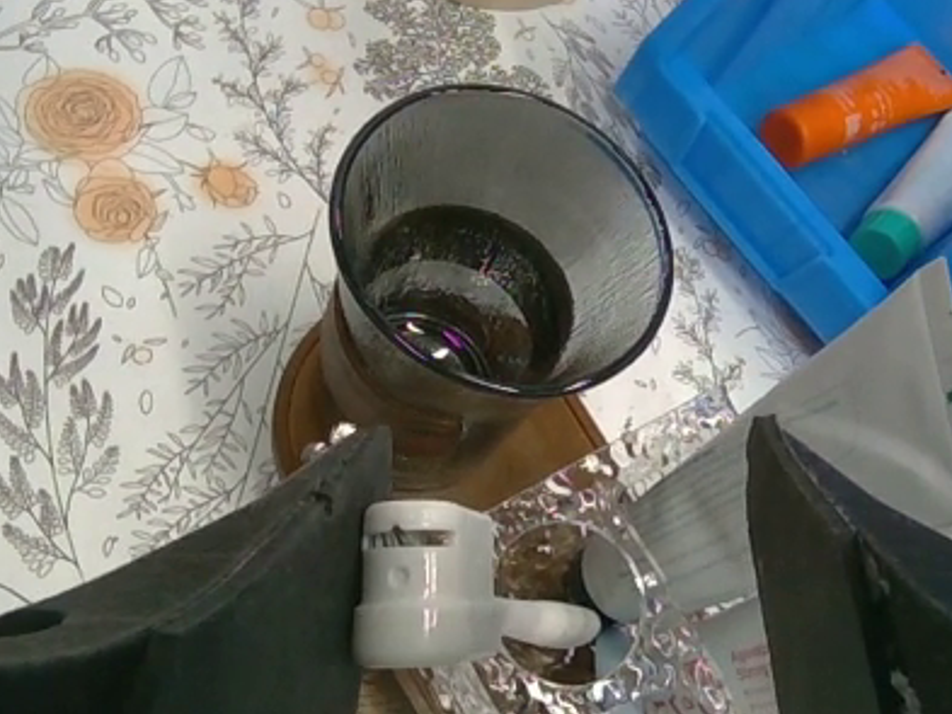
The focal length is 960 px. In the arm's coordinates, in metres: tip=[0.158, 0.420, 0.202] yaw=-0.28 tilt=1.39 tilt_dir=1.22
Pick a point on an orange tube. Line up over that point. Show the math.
Orange tube: pixel (907, 85)
Going straight down, the gripper lands at: (374, 652)
Error right in the picture ≈ 0.231 m
Error up in the picture ≈ 0.282 m
Picture right, in the arm's axes = (cos(yaw), sin(yaw)) = (cos(-0.28), sin(-0.28)) = (0.961, -0.276)
Picture up, in the arm's axes = (-sin(yaw), cos(yaw)) = (0.276, 0.961)
Move = error right × picture right + error up × picture up = 0.231 × (0.961, -0.276) + 0.282 × (0.276, 0.961) = (0.300, 0.207) m
New position = tip + move = (0.158, 0.420) + (0.300, 0.207) = (0.458, 0.627) m
Length of the move = √(0.300² + 0.207²) = 0.364 m
Already lined up (within 0.02 m)? 0.364 ≥ 0.02, so no
